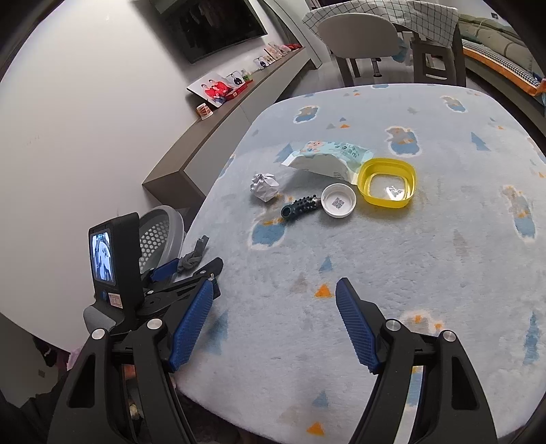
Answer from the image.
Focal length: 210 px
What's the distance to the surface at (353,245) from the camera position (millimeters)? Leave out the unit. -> 207
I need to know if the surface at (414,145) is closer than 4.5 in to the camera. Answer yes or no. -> No
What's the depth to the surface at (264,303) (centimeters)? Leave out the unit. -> 21.1
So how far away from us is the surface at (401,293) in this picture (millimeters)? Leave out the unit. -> 158
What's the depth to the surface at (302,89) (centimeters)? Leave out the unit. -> 184.0
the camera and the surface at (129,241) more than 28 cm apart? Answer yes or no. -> No
